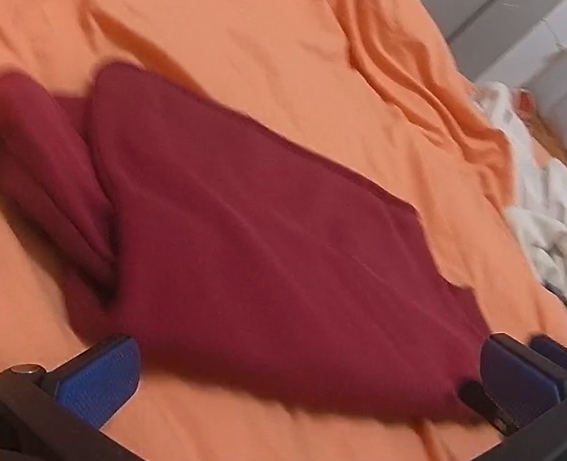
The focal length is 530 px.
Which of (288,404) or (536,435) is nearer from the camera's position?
(536,435)

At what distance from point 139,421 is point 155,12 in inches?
17.00

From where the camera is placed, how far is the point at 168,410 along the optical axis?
180mm

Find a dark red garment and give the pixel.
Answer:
(248, 233)

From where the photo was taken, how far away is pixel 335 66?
0.794 meters

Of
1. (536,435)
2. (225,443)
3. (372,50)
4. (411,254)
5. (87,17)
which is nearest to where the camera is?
(536,435)

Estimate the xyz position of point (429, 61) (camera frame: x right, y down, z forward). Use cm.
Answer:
(27.2, -31.7, 93.3)

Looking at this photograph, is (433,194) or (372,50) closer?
(433,194)

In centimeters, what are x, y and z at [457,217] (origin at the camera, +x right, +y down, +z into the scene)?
(22.7, -1.6, 66.7)

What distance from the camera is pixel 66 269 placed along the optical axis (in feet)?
0.629

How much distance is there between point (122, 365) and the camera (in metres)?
0.132

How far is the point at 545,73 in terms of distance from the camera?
1574 mm

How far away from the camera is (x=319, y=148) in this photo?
0.558m

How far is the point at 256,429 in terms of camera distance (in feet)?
0.666

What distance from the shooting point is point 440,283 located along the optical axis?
517 millimetres

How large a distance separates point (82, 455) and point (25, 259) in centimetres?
11.9

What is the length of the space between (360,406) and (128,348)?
0.150m
